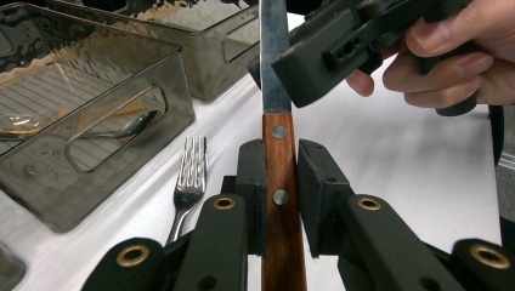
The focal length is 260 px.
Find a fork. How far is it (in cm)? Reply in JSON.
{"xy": [190, 176], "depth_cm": 22.0}
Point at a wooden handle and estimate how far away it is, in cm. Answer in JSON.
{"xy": [279, 182], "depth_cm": 9.2}
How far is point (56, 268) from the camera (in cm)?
16.9
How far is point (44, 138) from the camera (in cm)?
14.8
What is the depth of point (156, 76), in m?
0.204
